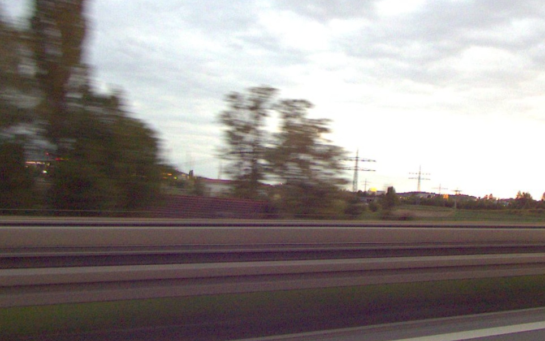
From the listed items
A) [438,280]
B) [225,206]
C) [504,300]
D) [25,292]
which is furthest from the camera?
[225,206]

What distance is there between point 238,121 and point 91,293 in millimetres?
65086

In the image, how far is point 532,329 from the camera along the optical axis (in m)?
6.88

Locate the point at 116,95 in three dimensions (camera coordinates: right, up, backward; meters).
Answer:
(-13.30, 6.10, -48.65)

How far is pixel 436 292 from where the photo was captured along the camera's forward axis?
8.68 meters

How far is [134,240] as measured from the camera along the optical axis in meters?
6.01

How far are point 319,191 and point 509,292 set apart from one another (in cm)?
4213

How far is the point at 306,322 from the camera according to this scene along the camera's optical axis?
6707mm

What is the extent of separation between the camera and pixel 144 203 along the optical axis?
50680 millimetres

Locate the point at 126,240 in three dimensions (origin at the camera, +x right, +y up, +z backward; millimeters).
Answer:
(-1570, -730, -6024)

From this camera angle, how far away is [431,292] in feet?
27.8

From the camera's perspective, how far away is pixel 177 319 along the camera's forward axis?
21.7 ft

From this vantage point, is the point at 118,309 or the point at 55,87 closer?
the point at 118,309

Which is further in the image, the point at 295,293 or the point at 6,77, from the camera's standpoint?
the point at 6,77

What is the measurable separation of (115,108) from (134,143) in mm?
3218

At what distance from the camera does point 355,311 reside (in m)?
7.46

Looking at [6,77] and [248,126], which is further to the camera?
[248,126]

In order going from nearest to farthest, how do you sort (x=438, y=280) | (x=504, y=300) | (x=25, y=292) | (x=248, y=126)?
(x=25, y=292)
(x=504, y=300)
(x=438, y=280)
(x=248, y=126)

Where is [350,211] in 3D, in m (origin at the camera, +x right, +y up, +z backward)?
(8.48, -4.31, -60.16)

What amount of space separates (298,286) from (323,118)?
49.0 meters

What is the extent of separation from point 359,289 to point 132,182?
135 ft

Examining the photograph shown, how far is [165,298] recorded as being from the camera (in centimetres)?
691

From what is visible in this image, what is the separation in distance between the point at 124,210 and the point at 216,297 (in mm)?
43015
